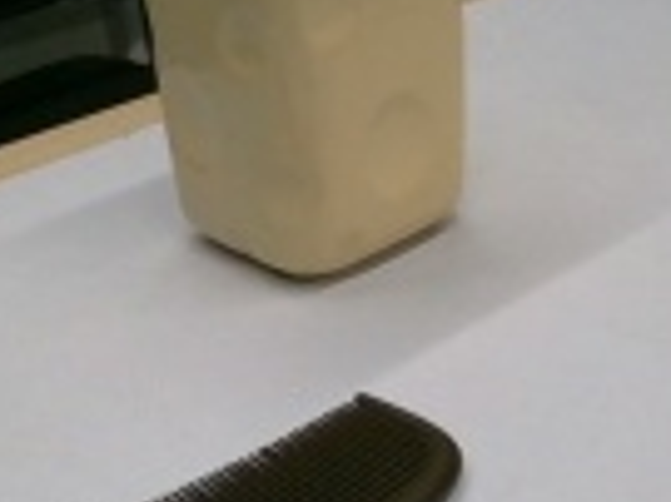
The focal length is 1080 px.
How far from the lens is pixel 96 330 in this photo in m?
0.347

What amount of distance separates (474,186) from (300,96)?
0.119 metres

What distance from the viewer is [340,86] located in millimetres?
330

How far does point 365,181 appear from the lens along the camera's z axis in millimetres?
350

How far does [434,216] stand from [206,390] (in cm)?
11.2

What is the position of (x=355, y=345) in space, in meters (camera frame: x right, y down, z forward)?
(0.005, 0.029, 0.328)

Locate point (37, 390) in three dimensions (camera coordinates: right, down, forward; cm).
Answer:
(-9.0, 4.2, 31.7)

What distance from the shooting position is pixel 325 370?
0.316 meters

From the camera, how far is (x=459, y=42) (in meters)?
0.359

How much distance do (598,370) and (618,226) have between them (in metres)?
0.091

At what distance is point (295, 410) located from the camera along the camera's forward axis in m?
0.299

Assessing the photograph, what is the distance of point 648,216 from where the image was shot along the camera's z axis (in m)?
0.390

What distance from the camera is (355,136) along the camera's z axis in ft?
1.119

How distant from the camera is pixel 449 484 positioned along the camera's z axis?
26.1 cm

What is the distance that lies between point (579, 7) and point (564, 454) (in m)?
0.408

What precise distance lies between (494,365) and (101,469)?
4.50 inches

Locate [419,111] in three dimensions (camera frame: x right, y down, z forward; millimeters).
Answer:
(26, -44, 357)

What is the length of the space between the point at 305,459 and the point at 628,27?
0.392 meters
